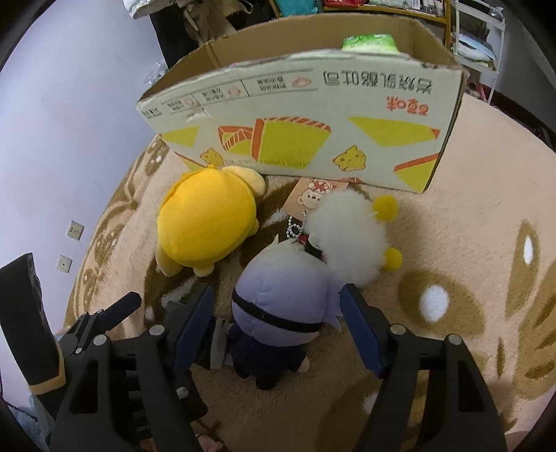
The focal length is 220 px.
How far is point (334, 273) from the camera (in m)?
0.121
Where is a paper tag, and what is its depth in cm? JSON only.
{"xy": [309, 195], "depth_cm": 17.7}
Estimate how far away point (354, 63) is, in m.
0.073
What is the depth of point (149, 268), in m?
0.215
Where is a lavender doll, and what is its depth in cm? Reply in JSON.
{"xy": [281, 292], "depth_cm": 11.8}
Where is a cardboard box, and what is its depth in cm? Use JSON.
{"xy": [312, 115], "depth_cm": 11.4}
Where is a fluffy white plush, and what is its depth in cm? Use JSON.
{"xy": [347, 236], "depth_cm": 11.6}
